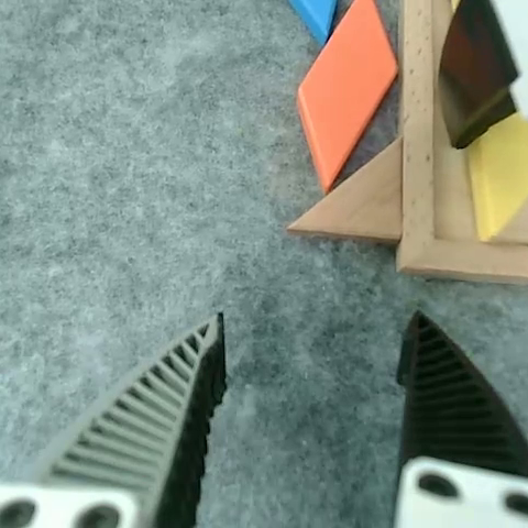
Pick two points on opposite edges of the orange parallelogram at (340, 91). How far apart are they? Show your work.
Actual size ≈ 2.4 cm
Edge pixels: (307, 71), (376, 112)
Size in the image = √((376 - 307)² + (112 - 71)²) = 80 px
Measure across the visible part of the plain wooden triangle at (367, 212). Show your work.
Actual size ≈ 2.2 cm
Edge pixels: (342, 181), (392, 243)
Size in the image = √((392 - 342)² + (243 - 181)²) = 80 px
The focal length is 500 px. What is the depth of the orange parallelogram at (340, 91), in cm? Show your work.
Depth = focal length · actual size / size in the image = 500 · 2.4 / 80 = 15.0 cm
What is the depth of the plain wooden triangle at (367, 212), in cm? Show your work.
Depth = focal length · actual size / size in the image = 500 · 2.2 / 80 = 13.8 cm
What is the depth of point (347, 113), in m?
0.15
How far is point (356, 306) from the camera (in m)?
0.14
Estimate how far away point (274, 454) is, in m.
0.13
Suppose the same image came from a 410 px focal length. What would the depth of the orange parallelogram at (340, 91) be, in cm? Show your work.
Depth = focal length · actual size / size in the image = 410 · 2.4 / 80 = 12.3 cm
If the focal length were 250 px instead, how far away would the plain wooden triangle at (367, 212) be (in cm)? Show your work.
Depth = focal length · actual size / size in the image = 250 · 2.2 / 80 = 6.9 cm
